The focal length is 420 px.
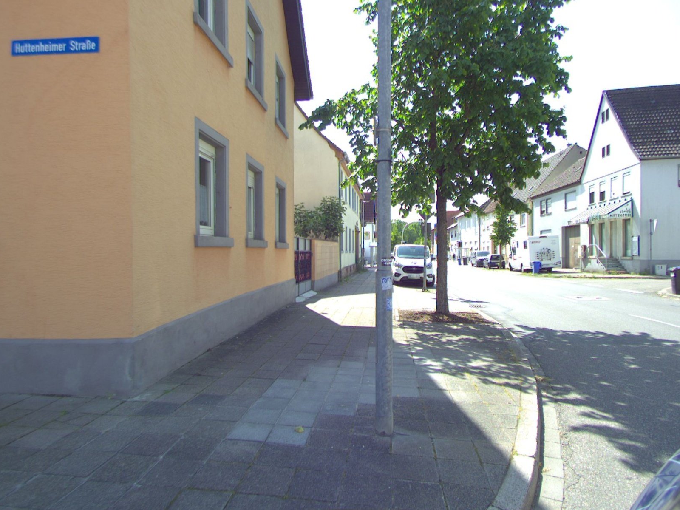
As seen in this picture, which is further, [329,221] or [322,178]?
[322,178]

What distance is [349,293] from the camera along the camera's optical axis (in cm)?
1466

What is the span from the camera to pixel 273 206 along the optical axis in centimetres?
970

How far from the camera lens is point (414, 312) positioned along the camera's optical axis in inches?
374

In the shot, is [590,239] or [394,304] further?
[590,239]

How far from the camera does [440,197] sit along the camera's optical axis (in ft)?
31.2

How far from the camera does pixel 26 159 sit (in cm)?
407

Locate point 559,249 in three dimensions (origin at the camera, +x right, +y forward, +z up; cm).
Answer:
(1661, 3169, 42)

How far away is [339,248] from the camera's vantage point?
22.1 meters

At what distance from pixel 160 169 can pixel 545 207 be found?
43.5 metres

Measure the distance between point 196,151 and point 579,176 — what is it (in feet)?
120

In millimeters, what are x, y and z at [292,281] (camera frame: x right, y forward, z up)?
(-1316, 11721, -693)

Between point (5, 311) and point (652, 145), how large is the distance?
104 feet

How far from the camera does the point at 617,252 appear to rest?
1149 inches

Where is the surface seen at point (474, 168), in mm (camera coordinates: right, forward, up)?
(3035, 9497, 1879)

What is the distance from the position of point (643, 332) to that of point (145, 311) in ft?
28.7

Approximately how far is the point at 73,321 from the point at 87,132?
1.74 metres

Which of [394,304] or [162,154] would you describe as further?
[394,304]

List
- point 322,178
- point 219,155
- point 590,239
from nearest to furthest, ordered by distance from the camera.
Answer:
point 219,155, point 322,178, point 590,239

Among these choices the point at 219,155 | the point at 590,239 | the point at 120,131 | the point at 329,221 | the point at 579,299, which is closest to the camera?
the point at 120,131

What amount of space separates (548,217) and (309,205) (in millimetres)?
28791

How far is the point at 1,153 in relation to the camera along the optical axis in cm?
408

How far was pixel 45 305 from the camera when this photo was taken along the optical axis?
407 cm
